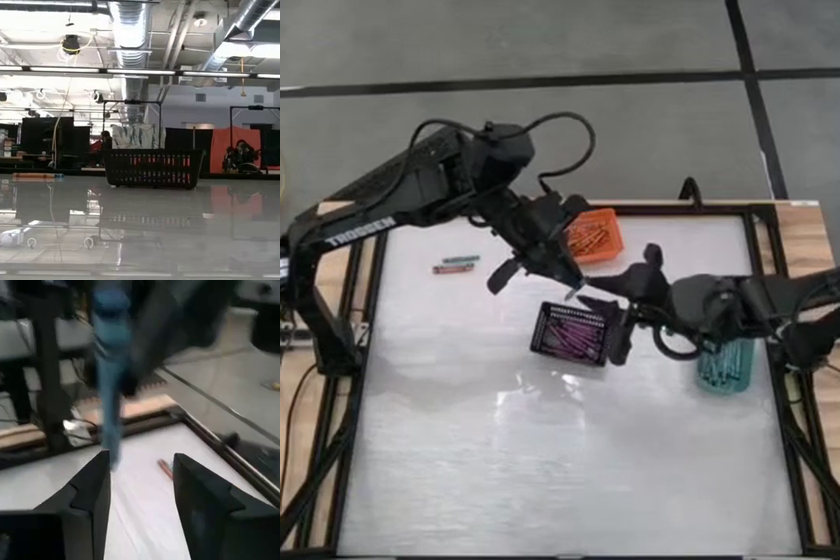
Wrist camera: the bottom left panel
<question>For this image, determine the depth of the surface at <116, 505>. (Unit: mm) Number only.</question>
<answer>509</answer>
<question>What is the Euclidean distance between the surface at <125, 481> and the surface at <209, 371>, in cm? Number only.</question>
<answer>318.0</answer>
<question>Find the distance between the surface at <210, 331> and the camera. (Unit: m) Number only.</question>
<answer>0.143</answer>
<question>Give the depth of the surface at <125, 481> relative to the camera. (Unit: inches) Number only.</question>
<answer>22.4</answer>
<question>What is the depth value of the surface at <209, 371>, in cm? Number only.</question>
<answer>349.2</answer>
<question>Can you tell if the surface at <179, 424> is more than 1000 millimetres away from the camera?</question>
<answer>No.</answer>
